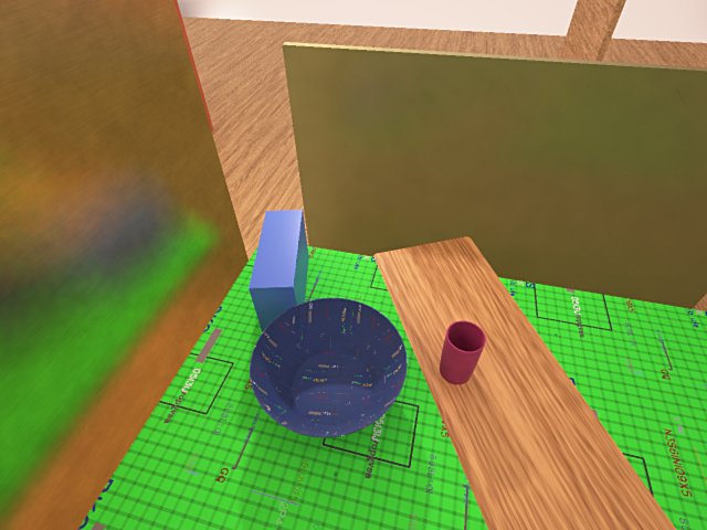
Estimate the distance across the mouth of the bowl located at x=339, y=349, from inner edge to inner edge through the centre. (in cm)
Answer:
roughly 22 centimetres
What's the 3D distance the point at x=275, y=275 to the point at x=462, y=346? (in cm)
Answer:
roughly 33 centimetres
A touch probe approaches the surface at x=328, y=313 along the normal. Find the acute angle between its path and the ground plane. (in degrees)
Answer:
roughly 26 degrees
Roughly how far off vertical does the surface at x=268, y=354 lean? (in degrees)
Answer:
roughly 28 degrees
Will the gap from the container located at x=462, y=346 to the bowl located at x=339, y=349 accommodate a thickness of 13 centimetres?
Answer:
no
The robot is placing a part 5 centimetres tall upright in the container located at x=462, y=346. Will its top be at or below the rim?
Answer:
yes
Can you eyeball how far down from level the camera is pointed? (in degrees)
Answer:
roughly 45 degrees
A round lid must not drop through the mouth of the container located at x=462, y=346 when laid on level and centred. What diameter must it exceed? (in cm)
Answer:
roughly 5 centimetres
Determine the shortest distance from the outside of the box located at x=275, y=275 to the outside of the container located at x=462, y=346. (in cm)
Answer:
roughly 24 centimetres
